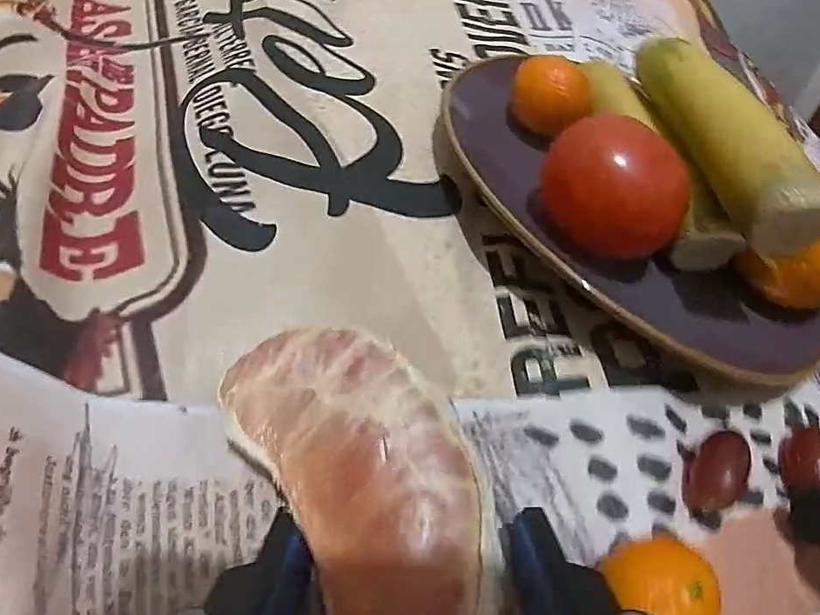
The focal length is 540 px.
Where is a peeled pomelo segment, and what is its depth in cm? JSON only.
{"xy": [371, 458], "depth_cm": 11.2}
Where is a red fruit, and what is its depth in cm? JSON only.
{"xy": [613, 188], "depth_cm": 14.4}
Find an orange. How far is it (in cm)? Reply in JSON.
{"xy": [656, 577], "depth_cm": 10.5}
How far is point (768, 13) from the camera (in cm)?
118.1
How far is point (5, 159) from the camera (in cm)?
14.1
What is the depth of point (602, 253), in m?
0.162
